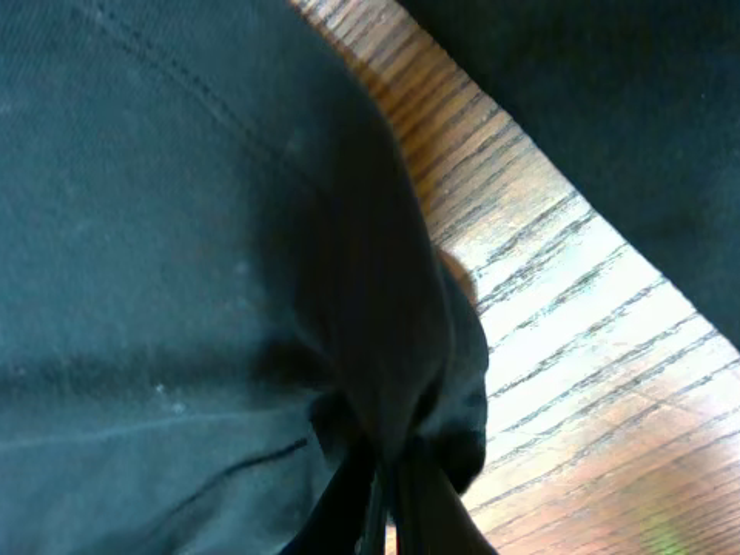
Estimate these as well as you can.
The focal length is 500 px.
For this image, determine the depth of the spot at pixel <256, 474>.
It's roughly 13.4 centimeters from the lens.
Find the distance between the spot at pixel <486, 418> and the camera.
I'd say 12.2 centimeters.
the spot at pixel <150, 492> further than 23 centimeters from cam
No
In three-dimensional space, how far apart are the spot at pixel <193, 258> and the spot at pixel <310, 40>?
About 4.9 centimeters, straight-line.
